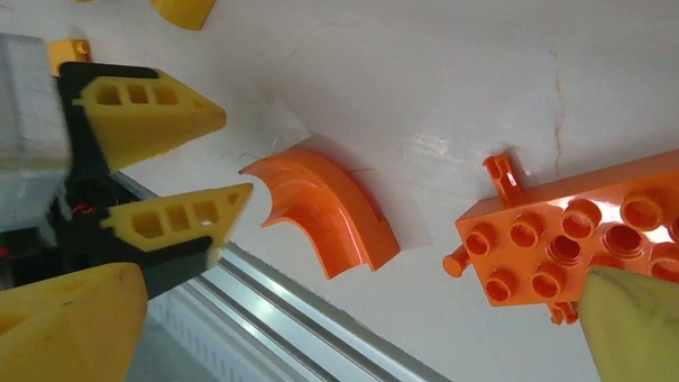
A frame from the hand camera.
Operator: Relative to the metal rail @ <302, 299>, is the gripper on the right? Reply YES or NO.
Robot: YES
Operator: Can you tell if your hand is to the right of the orange studded plate @ <585, 236>? Reply YES or NO.
Robot: NO
Operator: versus the metal rail @ <302, 299>, is the orange studded plate @ <585, 236> farther or closer in camera depth?
Robot: closer
Operator: If the metal rail @ <302, 299> is your reference, is the orange studded plate @ <585, 236> up or down in this image?
Robot: up
